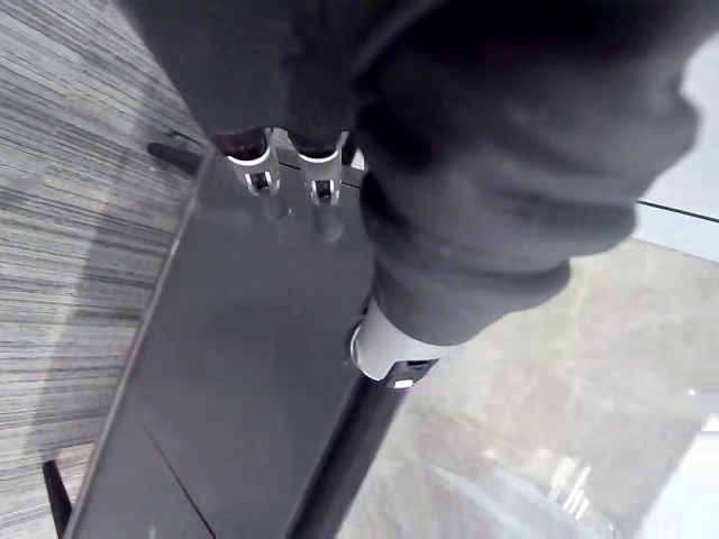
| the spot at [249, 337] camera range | 34 cm |
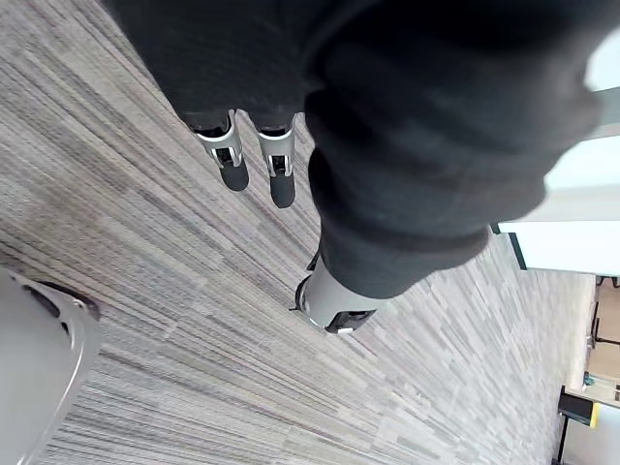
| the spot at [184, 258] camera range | 53 cm |
